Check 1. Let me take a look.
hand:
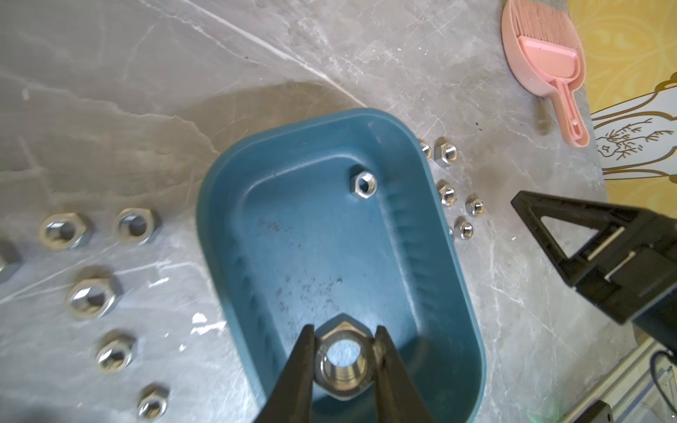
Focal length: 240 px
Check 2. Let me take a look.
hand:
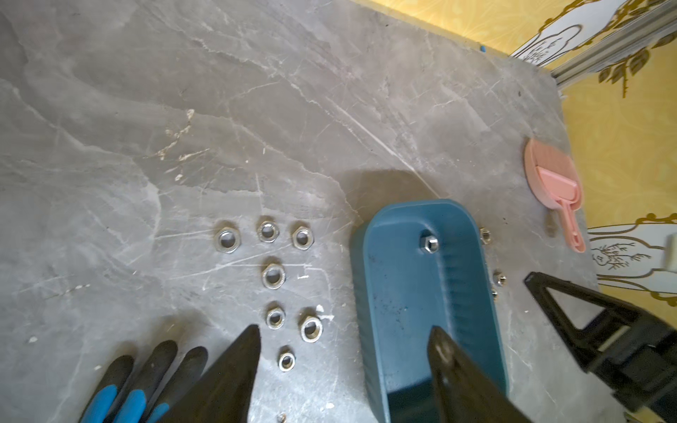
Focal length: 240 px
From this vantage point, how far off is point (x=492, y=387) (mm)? 64 mm
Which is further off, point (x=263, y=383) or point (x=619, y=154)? Point (x=619, y=154)
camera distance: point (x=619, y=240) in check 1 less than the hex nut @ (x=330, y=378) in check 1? No
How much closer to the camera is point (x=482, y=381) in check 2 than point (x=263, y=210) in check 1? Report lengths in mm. 136 mm
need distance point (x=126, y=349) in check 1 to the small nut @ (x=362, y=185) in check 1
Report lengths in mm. 212 mm
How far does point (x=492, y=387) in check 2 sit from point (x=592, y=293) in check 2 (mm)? 235 mm
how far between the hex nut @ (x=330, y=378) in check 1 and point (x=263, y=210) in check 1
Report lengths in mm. 143 mm
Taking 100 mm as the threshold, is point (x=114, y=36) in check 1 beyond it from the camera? Yes
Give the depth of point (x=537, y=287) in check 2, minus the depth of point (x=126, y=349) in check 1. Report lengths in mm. 79 mm
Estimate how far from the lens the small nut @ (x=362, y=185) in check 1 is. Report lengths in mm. 229 mm
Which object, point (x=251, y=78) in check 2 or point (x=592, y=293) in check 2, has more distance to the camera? Point (x=251, y=78) in check 2
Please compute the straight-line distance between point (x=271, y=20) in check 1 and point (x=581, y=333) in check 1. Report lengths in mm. 551 mm
